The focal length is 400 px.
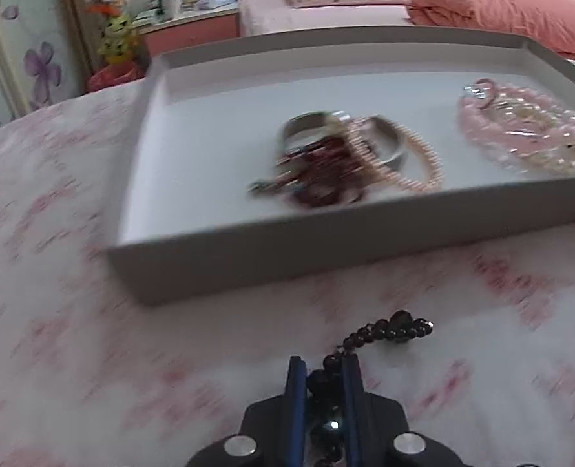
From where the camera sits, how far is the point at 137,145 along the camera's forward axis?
0.634 feet

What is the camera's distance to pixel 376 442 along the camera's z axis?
2.77 inches

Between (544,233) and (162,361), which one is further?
(544,233)

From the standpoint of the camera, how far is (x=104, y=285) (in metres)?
0.159

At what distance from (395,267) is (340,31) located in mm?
213

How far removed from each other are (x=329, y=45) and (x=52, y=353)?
0.273 m

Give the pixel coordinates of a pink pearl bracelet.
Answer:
[415,161]

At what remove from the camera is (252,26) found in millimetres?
1427

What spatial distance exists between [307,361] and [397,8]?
171.5cm

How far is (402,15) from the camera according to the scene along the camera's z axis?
138.5 cm

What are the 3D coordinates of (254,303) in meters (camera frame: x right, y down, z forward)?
(-0.013, 0.026, 0.146)

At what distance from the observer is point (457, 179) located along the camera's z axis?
0.613ft

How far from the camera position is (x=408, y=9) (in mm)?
1326

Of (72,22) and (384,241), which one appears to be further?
(72,22)

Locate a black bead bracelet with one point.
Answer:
[377,334]

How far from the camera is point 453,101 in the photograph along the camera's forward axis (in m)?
0.248

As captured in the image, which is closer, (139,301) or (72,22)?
(139,301)

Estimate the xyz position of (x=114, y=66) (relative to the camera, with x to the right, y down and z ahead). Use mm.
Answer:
(-874, -849, 1735)

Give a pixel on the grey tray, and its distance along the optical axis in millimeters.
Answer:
(389, 252), 150 millimeters

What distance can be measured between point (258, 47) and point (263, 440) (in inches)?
10.75
